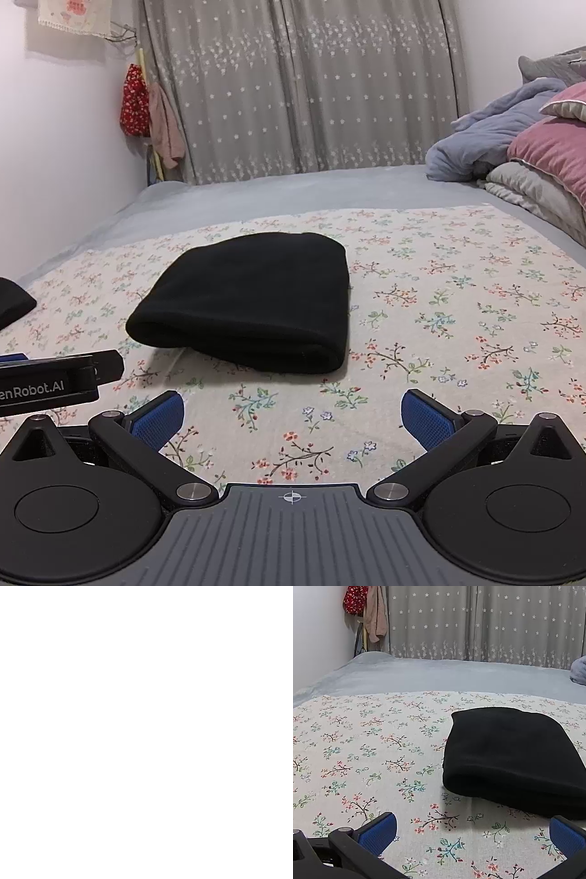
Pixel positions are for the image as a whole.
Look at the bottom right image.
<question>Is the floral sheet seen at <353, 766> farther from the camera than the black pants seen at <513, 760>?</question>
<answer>yes</answer>
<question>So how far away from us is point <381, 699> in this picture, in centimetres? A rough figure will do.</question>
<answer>70cm</answer>
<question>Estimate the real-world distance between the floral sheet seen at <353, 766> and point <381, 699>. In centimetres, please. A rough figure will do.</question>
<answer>35cm</answer>
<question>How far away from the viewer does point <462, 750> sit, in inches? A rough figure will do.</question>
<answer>12in</answer>
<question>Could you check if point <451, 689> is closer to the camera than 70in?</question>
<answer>yes</answer>
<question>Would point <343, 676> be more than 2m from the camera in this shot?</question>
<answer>no</answer>
